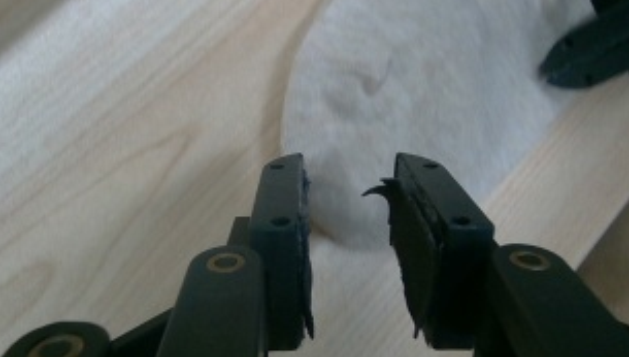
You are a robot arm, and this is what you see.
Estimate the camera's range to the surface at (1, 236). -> 4.3 in from the camera.
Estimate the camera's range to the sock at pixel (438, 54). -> 5.5 in from the camera.
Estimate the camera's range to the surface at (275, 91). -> 5.0 in from the camera.
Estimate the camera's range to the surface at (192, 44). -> 4.8 in from the camera.
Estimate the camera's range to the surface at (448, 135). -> 5.4 in from the camera.
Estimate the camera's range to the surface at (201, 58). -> 4.8 in from the camera.
